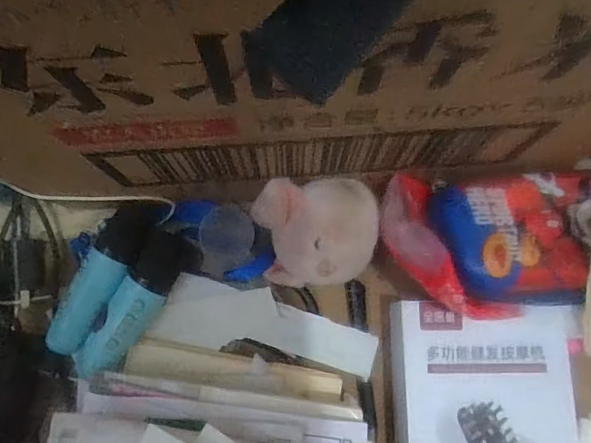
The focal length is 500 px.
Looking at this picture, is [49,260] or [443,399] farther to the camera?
[49,260]

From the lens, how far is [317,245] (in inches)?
14.59

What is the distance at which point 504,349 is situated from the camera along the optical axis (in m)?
0.384

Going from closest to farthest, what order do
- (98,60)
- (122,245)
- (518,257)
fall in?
(98,60) < (518,257) < (122,245)

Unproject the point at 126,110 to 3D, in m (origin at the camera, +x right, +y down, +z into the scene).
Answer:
(-0.082, -0.054, 0.241)

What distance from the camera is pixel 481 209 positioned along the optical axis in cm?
36.8

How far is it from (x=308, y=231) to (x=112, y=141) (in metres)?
0.152

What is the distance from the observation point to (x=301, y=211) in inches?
14.34

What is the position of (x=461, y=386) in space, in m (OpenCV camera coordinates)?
(0.126, 0.125, 0.377)

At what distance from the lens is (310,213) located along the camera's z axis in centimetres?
36.3

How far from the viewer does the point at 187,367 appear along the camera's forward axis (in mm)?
412

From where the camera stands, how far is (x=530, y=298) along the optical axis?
14.22 inches

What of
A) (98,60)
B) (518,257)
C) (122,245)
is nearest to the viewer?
(98,60)

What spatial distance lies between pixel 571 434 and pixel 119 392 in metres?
0.340

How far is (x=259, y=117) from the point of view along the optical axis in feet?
0.860

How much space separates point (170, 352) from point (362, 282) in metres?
0.175

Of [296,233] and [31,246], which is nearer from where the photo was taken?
[296,233]

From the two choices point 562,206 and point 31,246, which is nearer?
point 562,206

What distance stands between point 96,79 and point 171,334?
25.8 cm

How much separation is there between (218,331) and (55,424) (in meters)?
0.135

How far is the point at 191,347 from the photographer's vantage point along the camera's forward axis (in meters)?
0.414

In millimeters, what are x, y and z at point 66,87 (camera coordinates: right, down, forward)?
(-97, -57, 212)

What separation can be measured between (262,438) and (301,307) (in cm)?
11.6
